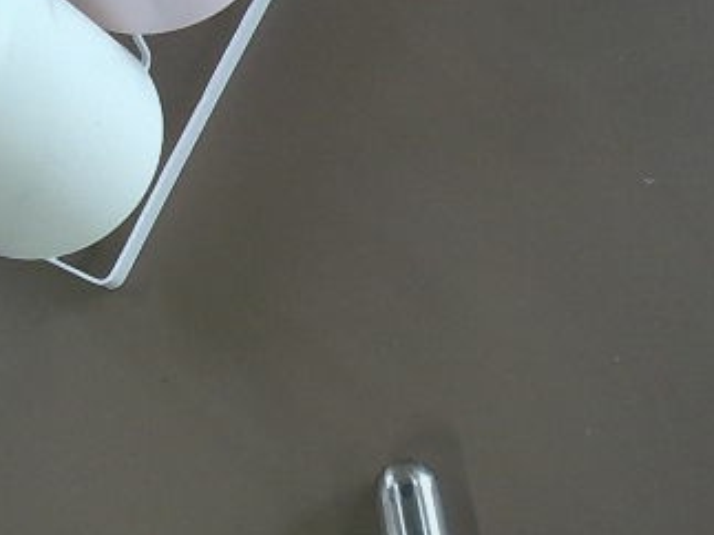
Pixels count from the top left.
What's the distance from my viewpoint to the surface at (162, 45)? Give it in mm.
400 mm.
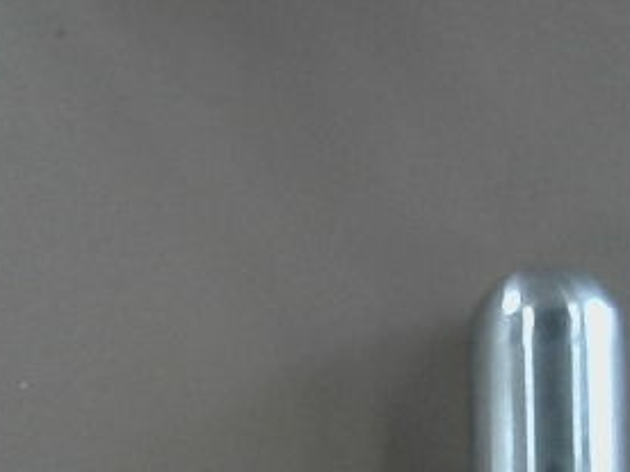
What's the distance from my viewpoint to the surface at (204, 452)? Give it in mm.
175 mm.
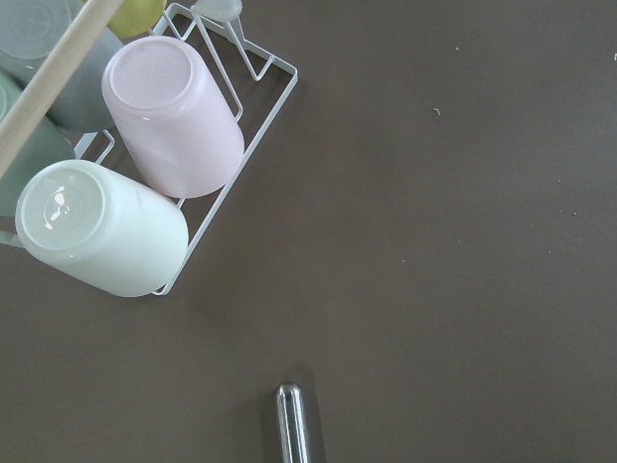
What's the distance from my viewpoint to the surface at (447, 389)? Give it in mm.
380 mm.
